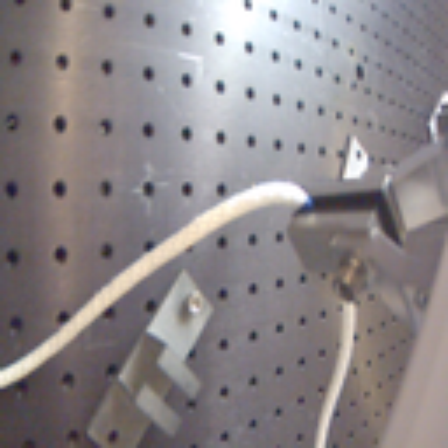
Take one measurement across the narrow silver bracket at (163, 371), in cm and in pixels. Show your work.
Real size ≈ 3.9 cm
Opposite edges: (130, 352), (196, 391)
Apparent size = √((196 − 130)² + (391 − 352)²) = 77 px
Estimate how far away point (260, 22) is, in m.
0.244
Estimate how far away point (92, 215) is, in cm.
17.8
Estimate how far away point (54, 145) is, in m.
0.165
